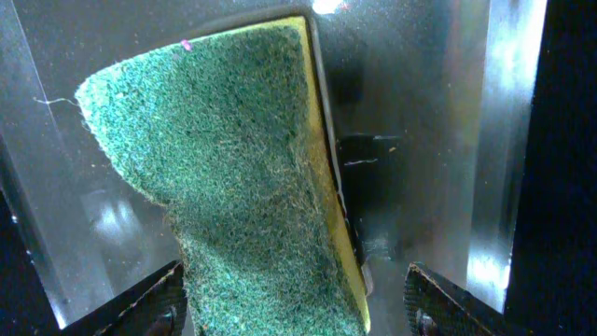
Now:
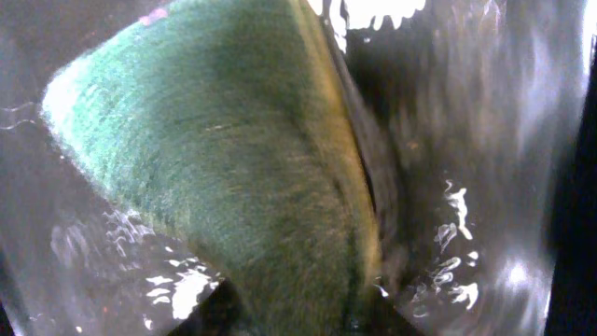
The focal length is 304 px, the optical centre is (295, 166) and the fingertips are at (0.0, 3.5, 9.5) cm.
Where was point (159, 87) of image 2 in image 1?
[176, 103]
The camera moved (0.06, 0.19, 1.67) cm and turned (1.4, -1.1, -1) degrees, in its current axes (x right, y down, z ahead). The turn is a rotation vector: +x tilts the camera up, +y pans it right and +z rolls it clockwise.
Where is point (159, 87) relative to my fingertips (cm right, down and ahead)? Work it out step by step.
In image 1: (176, 103)
Lens distortion: small
With the camera's turn undone = (176, 103) rotated by (-1.4, 1.1, 1) degrees = (184, 109)
Disparity in x = 184 - 159 = 25 px
Pixels from centre = 184 - 295 = -111 px
Depth = (focal length · move right - pixels from centre · move ahead) / disparity = (304 · 0.06 - (-111) · 1.67) / 25 = (18.24 - (-185.37)) / 25 = 203.61 / 25 = 8.1 cm
Right of the camera = (x - centre x) · depth / focal length = (159 - 295) · 8.1 / 304 = -3.6 cm
Down from the camera = (y - centre y) · depth / focal length = (87 - 166) · 8.1 / 304 = -2.1 cm
From the fingertips = (right, down, depth) - fingertips = (-3.6, -2.1, 8.1) - (0.0, 3.5, 9.5) = (-3.6, -5.6, -1.4) cm
Between the fingers? no
